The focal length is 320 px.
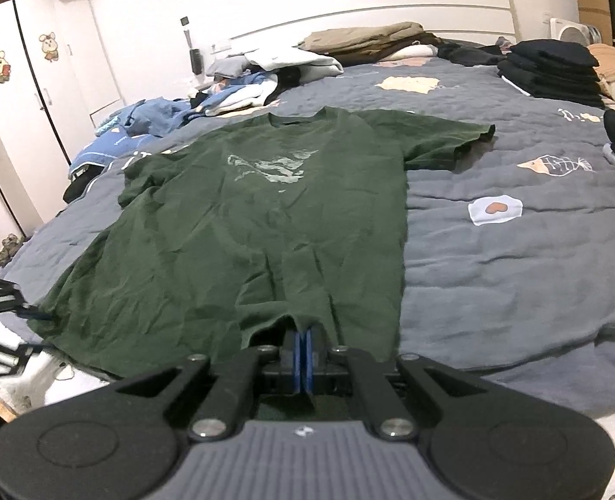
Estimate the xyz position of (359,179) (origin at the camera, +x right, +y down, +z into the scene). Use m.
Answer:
(0.066, -0.090, 0.396)

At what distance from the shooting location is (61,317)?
0.997 ft

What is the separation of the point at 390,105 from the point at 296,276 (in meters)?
0.612

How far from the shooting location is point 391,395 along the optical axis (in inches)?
2.65

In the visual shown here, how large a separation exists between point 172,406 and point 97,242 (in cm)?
43.5

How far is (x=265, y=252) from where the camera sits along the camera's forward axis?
0.310 metres

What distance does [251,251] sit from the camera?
0.311 meters

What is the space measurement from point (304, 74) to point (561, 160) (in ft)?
3.602

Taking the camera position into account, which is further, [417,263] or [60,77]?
[60,77]

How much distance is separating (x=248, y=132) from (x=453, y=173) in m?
0.419

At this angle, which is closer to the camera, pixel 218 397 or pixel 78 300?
pixel 218 397

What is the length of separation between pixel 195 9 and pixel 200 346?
232.3 cm

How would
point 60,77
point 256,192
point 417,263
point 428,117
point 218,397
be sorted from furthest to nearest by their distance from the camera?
point 60,77 > point 428,117 > point 256,192 > point 417,263 > point 218,397

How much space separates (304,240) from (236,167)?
25.8 centimetres

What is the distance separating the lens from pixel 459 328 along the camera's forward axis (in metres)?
0.226

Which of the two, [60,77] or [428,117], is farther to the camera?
[60,77]

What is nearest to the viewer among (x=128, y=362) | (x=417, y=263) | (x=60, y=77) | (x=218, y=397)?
(x=218, y=397)

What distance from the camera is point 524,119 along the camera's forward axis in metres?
0.504

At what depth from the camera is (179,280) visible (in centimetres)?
31.6

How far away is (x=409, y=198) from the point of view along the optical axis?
0.364 meters

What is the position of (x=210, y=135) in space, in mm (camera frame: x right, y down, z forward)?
(-221, -263, 678)

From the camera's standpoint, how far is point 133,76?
80.07 inches

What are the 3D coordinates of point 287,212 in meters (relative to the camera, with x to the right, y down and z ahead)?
(-0.024, -0.044, 0.375)
